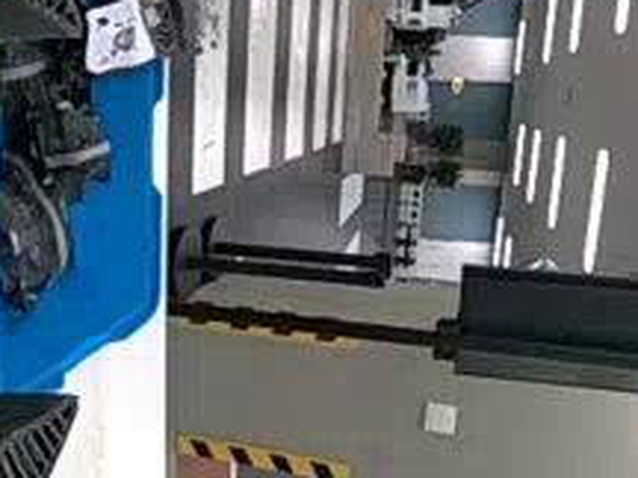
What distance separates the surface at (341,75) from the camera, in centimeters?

631.2 cm

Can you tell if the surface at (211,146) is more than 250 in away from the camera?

No

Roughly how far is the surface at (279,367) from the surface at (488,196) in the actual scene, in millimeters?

8730 mm

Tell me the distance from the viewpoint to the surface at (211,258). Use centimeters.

280.5 cm

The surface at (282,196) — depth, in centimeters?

447.2 cm

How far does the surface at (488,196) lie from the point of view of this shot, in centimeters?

1084.2 cm

